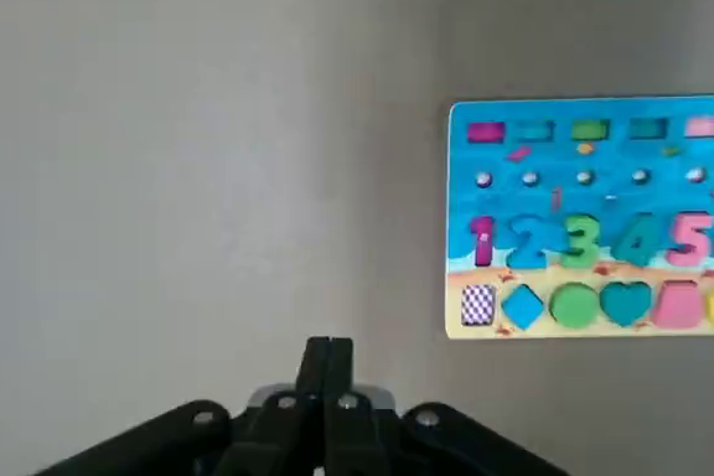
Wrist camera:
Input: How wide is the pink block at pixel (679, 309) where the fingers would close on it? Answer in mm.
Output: 33
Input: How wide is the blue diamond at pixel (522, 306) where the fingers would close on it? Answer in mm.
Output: 26
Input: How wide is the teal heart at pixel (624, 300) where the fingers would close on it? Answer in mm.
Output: 36
